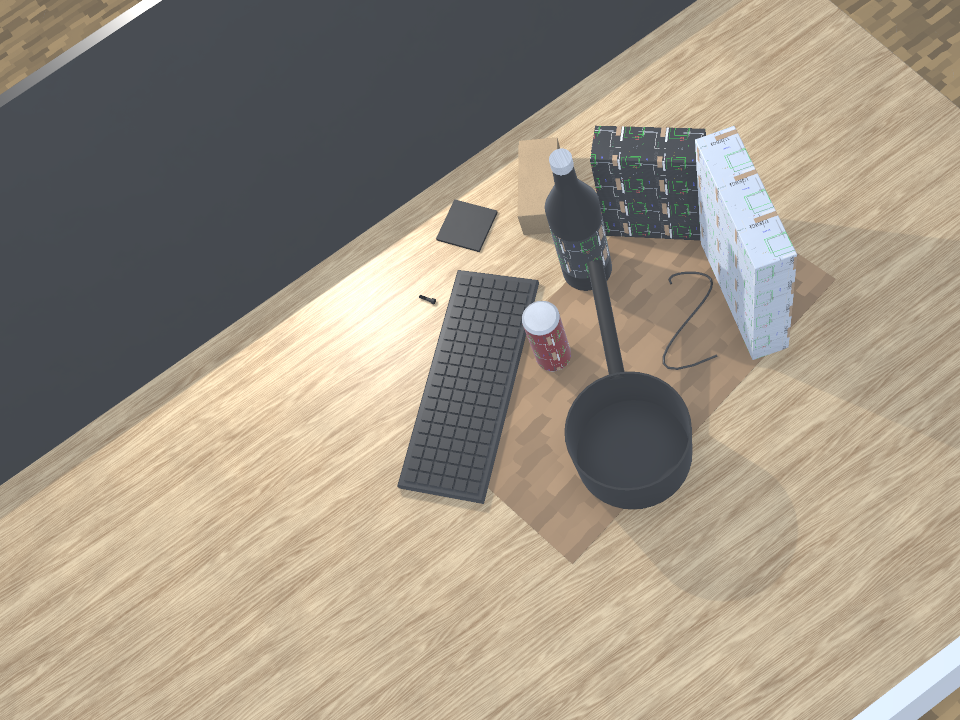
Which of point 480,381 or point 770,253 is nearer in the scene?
point 770,253

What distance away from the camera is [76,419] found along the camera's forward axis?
2.09 m

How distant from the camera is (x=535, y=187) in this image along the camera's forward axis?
5.851 feet

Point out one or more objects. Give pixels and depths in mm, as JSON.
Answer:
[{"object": "keyboard", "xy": [468, 387], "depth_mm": 1713}, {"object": "box", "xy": [647, 181], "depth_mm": 1628}]

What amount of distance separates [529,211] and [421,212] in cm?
20.2

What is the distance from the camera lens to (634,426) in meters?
1.65

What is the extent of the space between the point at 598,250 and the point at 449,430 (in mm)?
338

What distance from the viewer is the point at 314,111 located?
1.86 m

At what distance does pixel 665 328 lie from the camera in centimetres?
170.6

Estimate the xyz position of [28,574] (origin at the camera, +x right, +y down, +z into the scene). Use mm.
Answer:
(-682, 324, 1751)

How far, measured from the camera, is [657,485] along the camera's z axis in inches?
60.01

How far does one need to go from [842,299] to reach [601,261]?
1.169 ft

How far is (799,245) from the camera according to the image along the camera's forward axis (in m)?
1.72

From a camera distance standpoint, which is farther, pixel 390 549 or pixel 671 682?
pixel 390 549

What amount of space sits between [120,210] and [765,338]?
983 millimetres

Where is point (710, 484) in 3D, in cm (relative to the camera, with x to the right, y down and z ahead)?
(31.8, 17.2, 159.8)

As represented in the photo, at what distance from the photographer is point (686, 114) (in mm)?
1852

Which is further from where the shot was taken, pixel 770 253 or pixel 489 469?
pixel 489 469
